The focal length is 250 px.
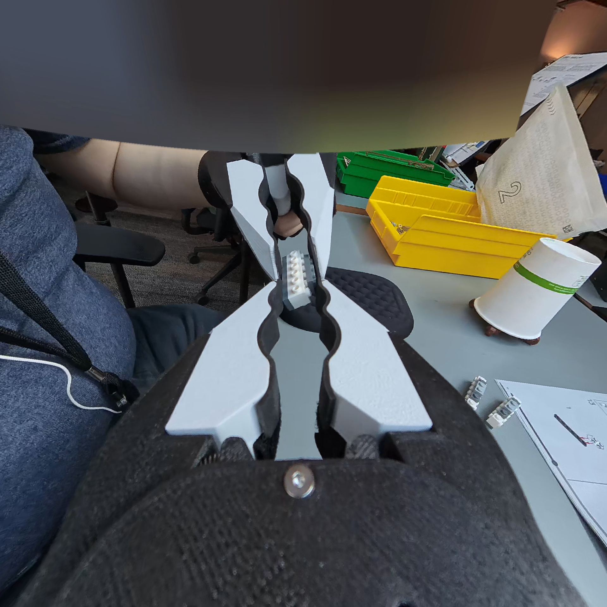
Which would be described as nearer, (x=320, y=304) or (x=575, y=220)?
(x=320, y=304)

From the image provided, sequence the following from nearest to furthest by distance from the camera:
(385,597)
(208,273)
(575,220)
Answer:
1. (385,597)
2. (575,220)
3. (208,273)

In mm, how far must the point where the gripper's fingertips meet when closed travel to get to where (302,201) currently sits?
57

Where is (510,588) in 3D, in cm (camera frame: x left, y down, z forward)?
(-3.1, 4.3, 3.8)

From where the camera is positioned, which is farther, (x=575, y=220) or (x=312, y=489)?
(x=575, y=220)

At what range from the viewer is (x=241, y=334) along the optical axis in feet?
0.308

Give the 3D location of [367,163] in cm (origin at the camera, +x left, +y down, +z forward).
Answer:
(-16.4, -35.6, 65.0)

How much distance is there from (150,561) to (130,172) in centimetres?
40.0

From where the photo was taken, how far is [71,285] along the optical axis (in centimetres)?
22.1

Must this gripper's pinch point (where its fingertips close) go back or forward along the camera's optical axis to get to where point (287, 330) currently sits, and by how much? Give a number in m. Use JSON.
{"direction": "forward", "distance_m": 0.145}

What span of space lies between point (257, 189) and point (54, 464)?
0.227 meters

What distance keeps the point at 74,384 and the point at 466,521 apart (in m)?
0.240

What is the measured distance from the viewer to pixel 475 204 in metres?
0.588

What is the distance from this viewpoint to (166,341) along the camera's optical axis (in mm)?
361

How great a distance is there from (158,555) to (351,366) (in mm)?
59

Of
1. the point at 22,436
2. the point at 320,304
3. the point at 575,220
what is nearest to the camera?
the point at 320,304

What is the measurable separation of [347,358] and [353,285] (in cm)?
28.8

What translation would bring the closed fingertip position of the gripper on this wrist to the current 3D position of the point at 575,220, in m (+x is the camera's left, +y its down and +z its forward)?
(-0.424, -0.115, 0.242)

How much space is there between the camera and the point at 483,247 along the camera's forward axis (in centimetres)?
43.6

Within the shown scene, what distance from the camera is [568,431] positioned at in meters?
0.259

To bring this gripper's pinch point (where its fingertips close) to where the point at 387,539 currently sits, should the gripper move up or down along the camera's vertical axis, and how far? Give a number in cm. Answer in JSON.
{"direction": "down", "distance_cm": 5.3}

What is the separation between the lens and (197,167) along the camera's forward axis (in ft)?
0.967

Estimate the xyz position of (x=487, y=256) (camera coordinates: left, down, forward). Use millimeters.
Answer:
(-325, -82, 450)

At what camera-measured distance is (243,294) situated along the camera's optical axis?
0.938m

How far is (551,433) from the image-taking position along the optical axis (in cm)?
25.5

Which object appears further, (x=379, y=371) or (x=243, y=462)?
(x=379, y=371)
